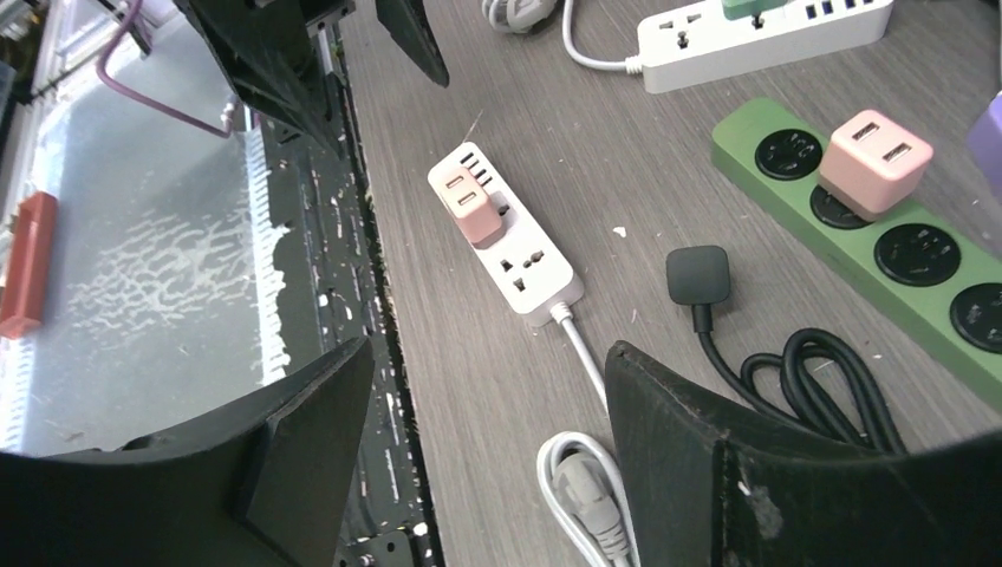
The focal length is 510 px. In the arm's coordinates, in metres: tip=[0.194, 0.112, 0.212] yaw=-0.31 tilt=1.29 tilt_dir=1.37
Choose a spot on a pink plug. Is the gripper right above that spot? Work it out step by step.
Pink plug: at (464, 197)
Going straight down, the gripper lands at: (591, 429)
Gap right in the picture ≈ -0.064 m
Gap up in the picture ≈ 0.145 m
Picture right, in the arm's axes = (cos(yaw), sin(yaw)) = (cos(-0.31), sin(-0.31)) = (0.952, -0.305)
Picture up, in the arm's axes = (-sin(yaw), cos(yaw)) = (0.305, 0.952)
Move = gap right × picture right + gap up × picture up = -0.064 × (0.952, -0.305) + 0.145 × (0.305, 0.952) = (-0.017, 0.158) m
Target = tip + move = (0.194, 0.112) + (-0.017, 0.158) = (0.177, 0.270) m
Length of the move = √((-0.017)² + 0.158²) = 0.159 m
Lined up (within 0.02 m)? 0.159 ≥ 0.02, so no
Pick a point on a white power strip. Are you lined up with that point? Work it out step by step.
White power strip: at (701, 47)
Going straight down, the gripper lands at: (591, 429)
Gap right in the picture ≈ 0.099 m
Gap up in the picture ≈ 0.257 m
Picture right, in the arm's axes = (cos(yaw), sin(yaw)) = (cos(-0.31), sin(-0.31)) = (0.952, -0.305)
Picture up, in the arm's axes = (-sin(yaw), cos(yaw)) = (0.305, 0.952)
Move = gap right × picture right + gap up × picture up = 0.099 × (0.952, -0.305) + 0.257 × (0.305, 0.952) = (0.173, 0.214) m
Target = tip + move = (0.194, 0.112) + (0.173, 0.214) = (0.367, 0.326) m
Length of the move = √(0.173² + 0.214²) = 0.275 m
Lined up (within 0.02 m)? 0.275 ≥ 0.02, so no
